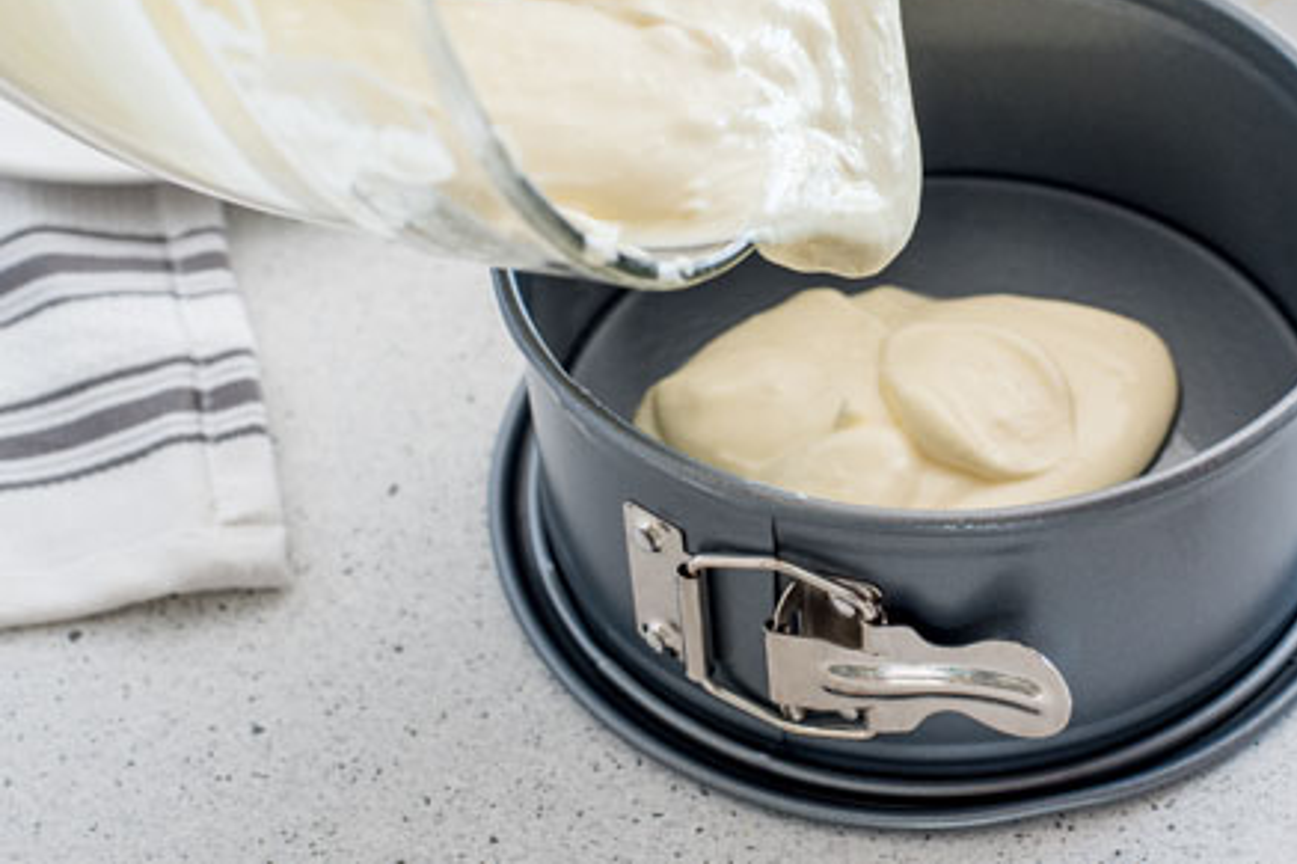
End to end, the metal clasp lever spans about 82 mm.
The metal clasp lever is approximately 28 mm in width.
